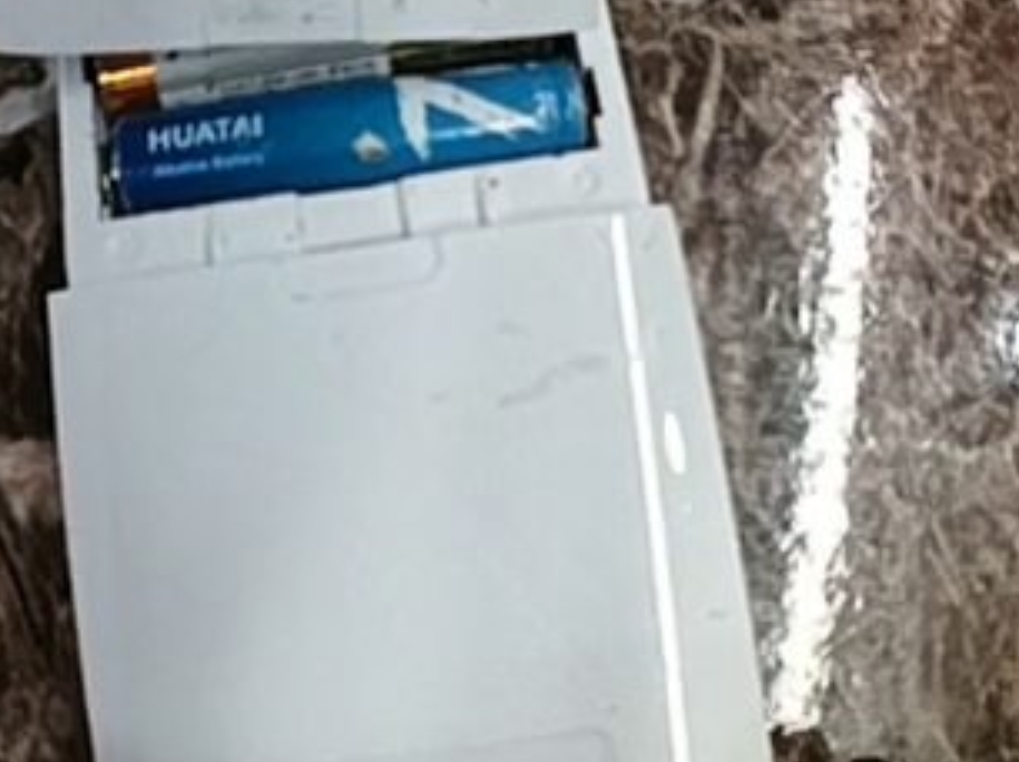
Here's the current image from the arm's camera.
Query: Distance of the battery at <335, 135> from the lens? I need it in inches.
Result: 3.9 inches
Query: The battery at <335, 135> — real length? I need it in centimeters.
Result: 4.2 centimeters
